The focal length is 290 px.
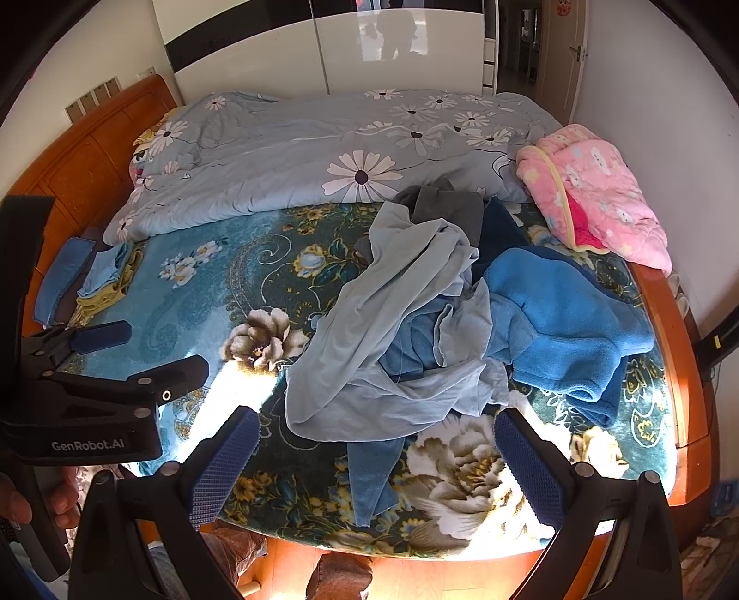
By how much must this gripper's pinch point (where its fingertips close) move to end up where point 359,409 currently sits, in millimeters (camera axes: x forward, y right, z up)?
(228, -20, -72)

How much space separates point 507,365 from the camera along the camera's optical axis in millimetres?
379

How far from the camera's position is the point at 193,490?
0.212 feet

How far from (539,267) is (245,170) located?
0.820 meters

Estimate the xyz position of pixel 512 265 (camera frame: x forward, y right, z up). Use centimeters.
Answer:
(37.9, 20.4, 8.9)

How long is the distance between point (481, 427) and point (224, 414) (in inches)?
15.17

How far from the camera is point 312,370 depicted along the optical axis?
0.358m

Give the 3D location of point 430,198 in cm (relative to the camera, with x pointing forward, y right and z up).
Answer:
(42.8, 9.2, 21.0)

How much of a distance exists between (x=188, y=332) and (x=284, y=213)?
358 mm

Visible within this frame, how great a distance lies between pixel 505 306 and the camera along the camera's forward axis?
0.370 metres

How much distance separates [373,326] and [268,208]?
498 mm

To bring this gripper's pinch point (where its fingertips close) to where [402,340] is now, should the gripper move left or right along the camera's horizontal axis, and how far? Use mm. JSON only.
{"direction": "right", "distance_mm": 32}

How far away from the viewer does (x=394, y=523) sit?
0.299 meters

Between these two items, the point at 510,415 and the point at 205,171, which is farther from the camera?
the point at 205,171

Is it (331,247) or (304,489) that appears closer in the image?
(304,489)

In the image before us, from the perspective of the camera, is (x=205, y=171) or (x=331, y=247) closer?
(x=331, y=247)

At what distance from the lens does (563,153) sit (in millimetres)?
451

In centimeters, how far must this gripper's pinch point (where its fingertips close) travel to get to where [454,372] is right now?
21.3

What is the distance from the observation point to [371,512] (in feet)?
0.975

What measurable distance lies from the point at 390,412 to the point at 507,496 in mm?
197

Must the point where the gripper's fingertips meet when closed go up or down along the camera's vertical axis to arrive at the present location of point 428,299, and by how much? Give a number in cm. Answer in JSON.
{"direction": "up", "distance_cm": 6.8}

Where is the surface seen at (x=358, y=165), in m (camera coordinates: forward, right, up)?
(0.598, -0.037, 0.380)

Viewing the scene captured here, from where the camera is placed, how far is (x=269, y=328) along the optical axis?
1.522ft

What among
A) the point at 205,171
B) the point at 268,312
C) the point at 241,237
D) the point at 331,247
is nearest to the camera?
the point at 268,312

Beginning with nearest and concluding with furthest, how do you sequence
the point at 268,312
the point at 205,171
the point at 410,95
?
the point at 268,312, the point at 205,171, the point at 410,95

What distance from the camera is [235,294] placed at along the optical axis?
52.0 centimetres

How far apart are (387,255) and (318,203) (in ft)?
1.109
